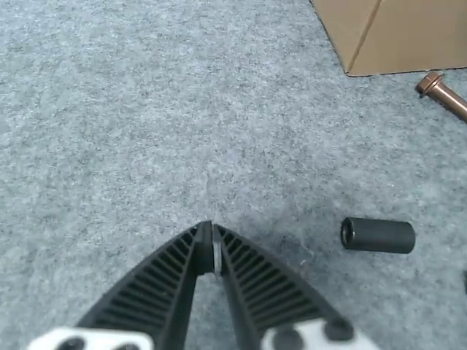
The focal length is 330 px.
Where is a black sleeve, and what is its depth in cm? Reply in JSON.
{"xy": [378, 236], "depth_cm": 17.6}
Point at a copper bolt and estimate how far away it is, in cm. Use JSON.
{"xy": [441, 93], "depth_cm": 23.9}
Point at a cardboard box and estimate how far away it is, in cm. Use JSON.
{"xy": [387, 32], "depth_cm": 22.6}
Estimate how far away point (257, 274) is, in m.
0.099
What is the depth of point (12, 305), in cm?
16.5
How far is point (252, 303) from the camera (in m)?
0.087
